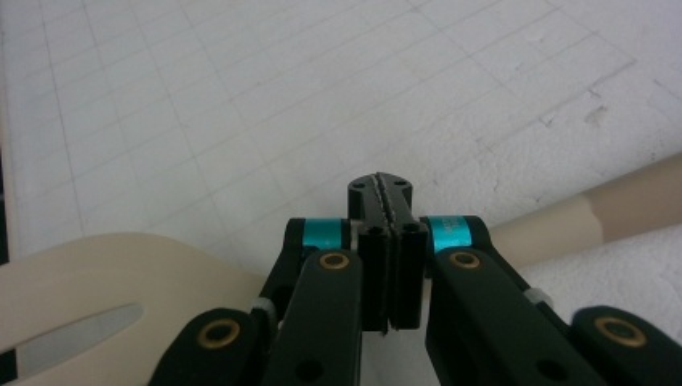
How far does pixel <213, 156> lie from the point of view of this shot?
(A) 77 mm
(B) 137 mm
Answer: B
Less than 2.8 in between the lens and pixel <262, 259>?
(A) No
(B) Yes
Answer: A
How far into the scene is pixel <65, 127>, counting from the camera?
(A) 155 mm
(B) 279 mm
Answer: A
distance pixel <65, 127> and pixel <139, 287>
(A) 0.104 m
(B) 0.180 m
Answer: A
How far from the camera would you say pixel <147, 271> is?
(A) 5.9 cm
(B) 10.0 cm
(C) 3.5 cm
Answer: B
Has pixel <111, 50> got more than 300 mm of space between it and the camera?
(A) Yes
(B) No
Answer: B
